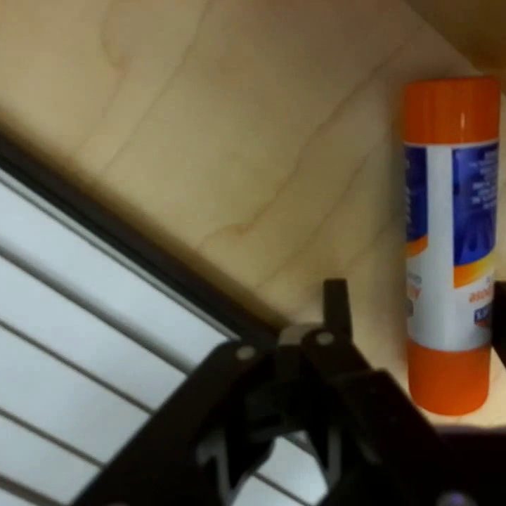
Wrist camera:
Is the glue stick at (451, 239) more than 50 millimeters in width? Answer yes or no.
no
